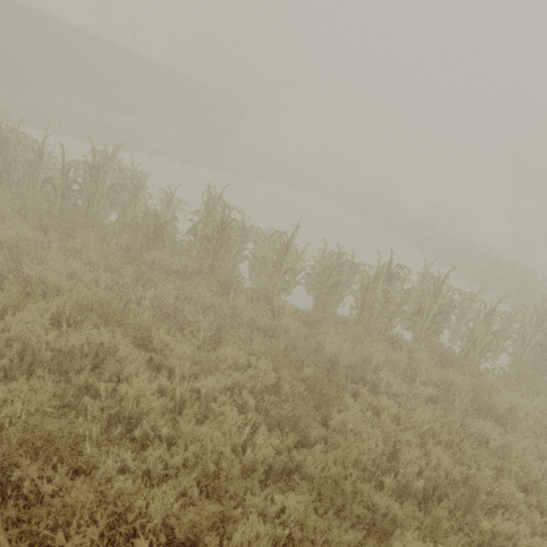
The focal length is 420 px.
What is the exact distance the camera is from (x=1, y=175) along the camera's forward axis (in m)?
9.88

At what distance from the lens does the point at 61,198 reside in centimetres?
975

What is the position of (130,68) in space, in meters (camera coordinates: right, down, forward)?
(-8.89, -12.78, 28.88)

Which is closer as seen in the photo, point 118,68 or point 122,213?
point 122,213

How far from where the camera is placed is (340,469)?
150 inches

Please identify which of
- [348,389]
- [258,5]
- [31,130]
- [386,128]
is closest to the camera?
[348,389]

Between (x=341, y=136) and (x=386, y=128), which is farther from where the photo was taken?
(x=386, y=128)

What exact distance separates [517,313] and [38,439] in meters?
10.4

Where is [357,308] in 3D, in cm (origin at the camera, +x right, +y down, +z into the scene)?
(180, 77, 882)

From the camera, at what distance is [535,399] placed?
765 cm

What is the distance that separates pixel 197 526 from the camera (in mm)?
3303

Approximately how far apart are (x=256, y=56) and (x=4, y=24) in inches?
1196

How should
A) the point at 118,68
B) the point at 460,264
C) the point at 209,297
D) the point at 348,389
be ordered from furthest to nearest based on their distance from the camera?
the point at 118,68 > the point at 460,264 > the point at 209,297 > the point at 348,389

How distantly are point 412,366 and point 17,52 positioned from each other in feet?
87.1

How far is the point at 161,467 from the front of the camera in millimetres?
3695

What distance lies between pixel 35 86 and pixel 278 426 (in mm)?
26140

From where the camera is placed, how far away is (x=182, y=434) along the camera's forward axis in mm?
4186

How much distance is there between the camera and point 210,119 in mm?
34831

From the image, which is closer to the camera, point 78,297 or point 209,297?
point 78,297

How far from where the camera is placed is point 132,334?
5.80 m
